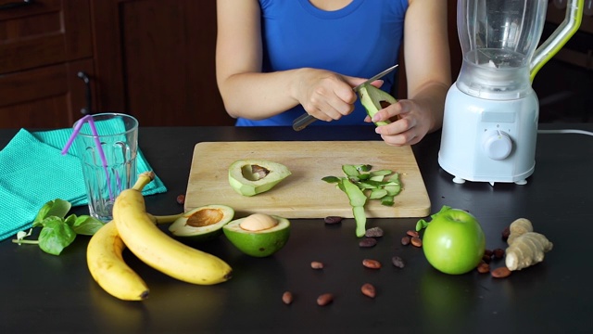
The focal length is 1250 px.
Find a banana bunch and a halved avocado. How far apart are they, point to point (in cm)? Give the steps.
Banana bunch: at (146, 250), depth ≈ 157.3 cm
Halved avocado: at (202, 222), depth ≈ 169.1 cm
Gap across the image ≈ 6.8 cm
Depth gap = 169.1 − 157.3 = 11.8 cm
Total distance = √(gap across the image² + depth gap²) = √(6.8² + 11.8²) = 13.6 cm
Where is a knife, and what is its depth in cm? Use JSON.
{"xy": [311, 119], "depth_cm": 192.6}
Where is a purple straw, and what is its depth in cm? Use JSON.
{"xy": [95, 143], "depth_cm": 170.0}
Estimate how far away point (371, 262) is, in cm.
161.2
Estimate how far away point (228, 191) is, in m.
1.797
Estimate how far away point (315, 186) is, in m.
1.813
